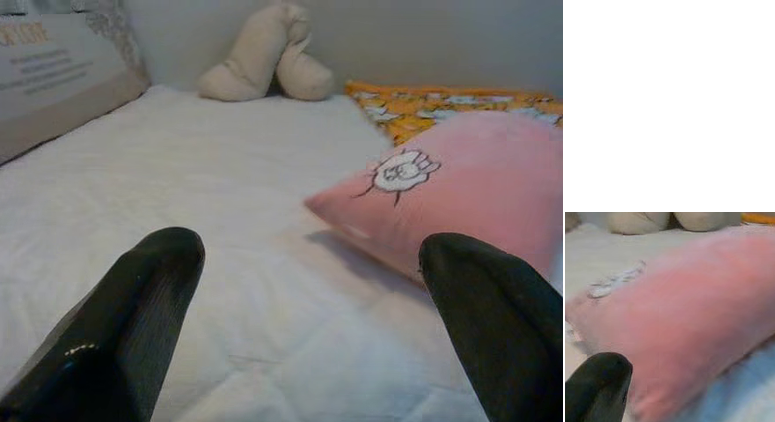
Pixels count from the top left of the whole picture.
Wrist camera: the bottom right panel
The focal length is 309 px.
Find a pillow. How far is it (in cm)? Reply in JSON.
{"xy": [707, 305], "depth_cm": 31.4}
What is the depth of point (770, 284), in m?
0.348
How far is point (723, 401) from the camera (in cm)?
35.7
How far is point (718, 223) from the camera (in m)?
1.171
